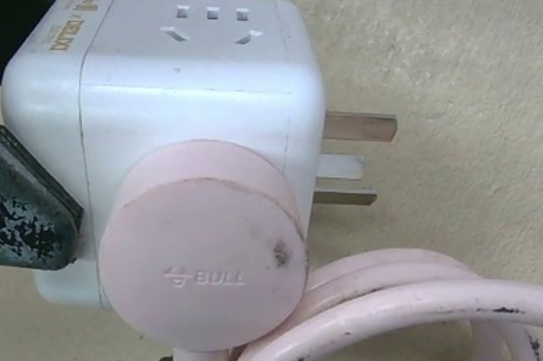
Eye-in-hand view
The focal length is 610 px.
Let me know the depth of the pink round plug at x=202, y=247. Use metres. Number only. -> 0.097
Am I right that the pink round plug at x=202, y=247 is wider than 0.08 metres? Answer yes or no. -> No
